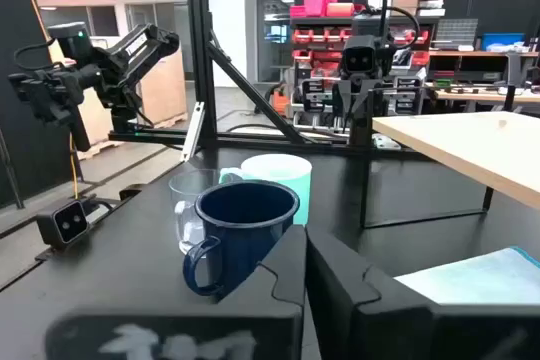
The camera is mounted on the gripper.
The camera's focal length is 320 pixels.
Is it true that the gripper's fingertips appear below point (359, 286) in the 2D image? No.
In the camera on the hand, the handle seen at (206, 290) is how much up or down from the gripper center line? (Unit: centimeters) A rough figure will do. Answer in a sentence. Measured in the wrist cam image, the handle seen at (206, 290)'s vertical distance from the end effector's aim line is 14 cm down.
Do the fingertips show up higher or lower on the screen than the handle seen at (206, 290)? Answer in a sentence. The fingertips are higher in the photo.
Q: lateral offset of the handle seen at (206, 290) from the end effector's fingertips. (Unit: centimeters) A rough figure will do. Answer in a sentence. The arm's lateral step to align the jaws with the handle seen at (206, 290) is 7 cm left.
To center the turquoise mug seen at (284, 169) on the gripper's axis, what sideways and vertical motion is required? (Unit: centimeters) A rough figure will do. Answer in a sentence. To center the turquoise mug seen at (284, 169) on the tool axis, the gripper moves 1 cm right and 8 cm down.
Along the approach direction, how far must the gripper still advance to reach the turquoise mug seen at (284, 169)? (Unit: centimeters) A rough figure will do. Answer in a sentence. Along the gripper's pointing direction, the turquoise mug seen at (284, 169) lies ahead of the fingertips by 31 cm.
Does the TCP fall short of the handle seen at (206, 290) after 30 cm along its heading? no
